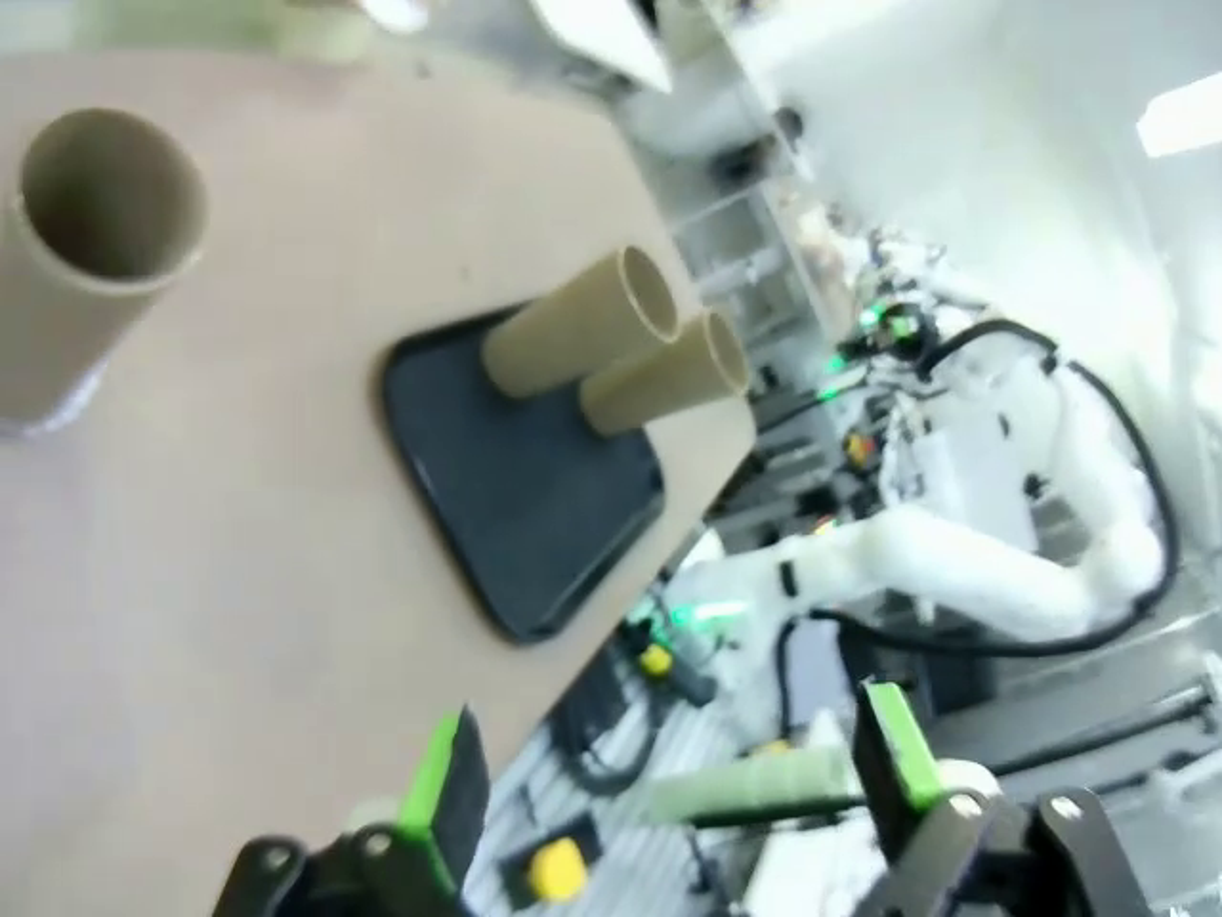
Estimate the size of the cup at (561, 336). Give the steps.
True span ~ 17.1 cm
Edge pixels: (488, 373), (665, 285)
Span in pixels = sqrt((665 - 488)**2 + (373 - 285)**2) = 198 px
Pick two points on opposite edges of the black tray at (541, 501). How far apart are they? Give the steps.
True span ~ 26.3 cm
Edge pixels: (449, 326), (599, 579)
Span in pixels = sqrt((599 - 449)**2 + (579 - 326)**2) = 294 px
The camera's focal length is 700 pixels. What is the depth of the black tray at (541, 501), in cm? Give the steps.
Depth = focal length * true span / span in pixels = 700 * 26.3 / 294 = 62.6 cm
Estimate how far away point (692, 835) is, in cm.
78.4
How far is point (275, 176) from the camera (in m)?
0.46
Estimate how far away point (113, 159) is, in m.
0.22
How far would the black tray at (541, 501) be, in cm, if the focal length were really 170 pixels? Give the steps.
Depth = focal length * true span / span in pixels = 170 * 26.3 / 294 = 15.2 cm
